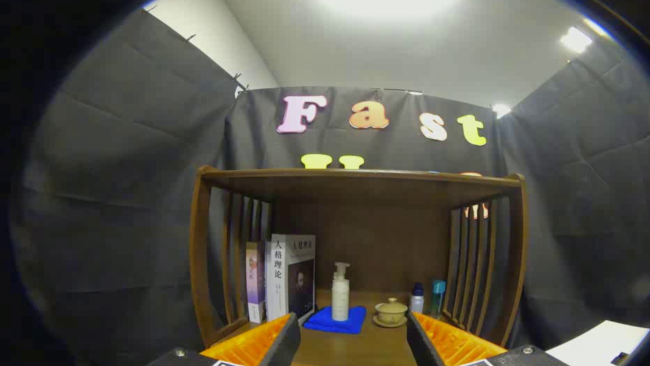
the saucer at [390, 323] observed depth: 430 millimeters
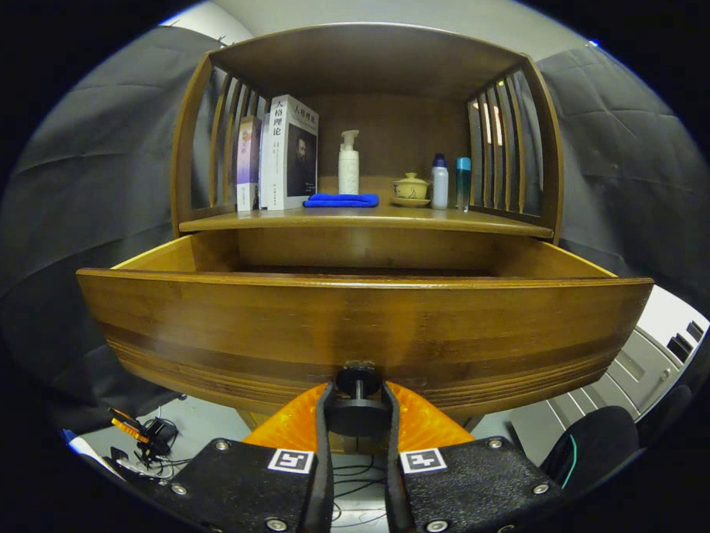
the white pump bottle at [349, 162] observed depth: 490 millimeters
